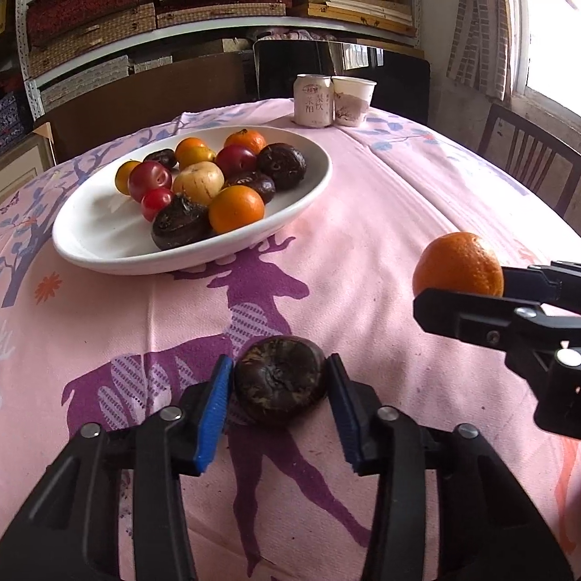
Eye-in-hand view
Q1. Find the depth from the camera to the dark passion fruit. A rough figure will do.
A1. 11 cm

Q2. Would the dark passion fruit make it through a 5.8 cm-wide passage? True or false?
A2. true

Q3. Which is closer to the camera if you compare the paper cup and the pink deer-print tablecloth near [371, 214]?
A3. the pink deer-print tablecloth

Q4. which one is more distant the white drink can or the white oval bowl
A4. the white drink can

